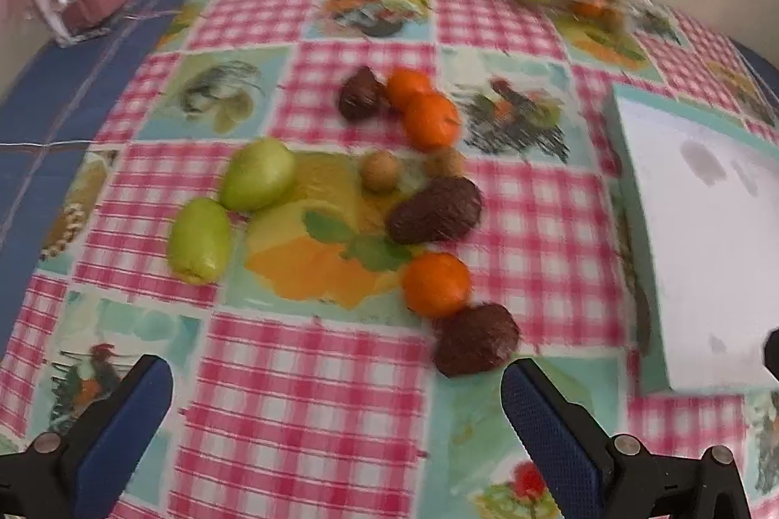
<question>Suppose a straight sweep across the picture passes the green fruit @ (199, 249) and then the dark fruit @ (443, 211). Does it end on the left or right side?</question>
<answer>right</answer>
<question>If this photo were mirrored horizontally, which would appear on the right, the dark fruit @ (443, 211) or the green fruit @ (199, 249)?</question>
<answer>the green fruit</answer>
